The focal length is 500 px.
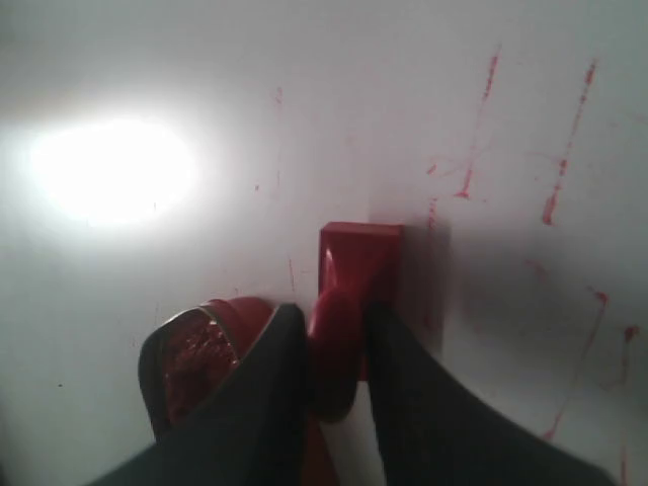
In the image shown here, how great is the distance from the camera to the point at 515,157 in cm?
12.0

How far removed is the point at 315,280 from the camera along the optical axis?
170mm

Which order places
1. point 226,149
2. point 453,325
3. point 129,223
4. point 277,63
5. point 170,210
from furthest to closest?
point 129,223, point 170,210, point 226,149, point 277,63, point 453,325

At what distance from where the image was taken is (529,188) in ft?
0.39

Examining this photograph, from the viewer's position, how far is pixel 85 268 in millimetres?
307

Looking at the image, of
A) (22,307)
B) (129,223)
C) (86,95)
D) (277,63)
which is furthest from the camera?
(22,307)

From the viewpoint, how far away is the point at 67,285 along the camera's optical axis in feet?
1.09

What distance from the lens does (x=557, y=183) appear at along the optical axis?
0.11m

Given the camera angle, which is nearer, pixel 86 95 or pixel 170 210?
pixel 170 210

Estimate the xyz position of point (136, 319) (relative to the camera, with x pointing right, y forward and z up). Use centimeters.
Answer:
(-9.9, 26.6, -5.2)

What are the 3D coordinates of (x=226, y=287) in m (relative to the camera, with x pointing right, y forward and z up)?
(-0.040, 0.206, -0.027)

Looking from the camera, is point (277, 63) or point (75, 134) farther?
point (75, 134)

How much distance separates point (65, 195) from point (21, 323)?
155 millimetres

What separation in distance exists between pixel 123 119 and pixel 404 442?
23.7cm

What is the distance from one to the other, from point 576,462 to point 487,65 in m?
0.09

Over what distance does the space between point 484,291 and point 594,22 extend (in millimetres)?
66

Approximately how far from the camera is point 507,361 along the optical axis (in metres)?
0.13

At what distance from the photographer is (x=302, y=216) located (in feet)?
0.56

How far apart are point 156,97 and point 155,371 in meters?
0.12

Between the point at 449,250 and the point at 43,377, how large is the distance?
1.204ft

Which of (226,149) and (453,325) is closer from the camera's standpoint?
(453,325)

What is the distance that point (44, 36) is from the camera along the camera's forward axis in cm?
32.2

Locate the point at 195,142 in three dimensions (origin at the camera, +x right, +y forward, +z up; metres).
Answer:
(-0.054, 0.213, 0.034)
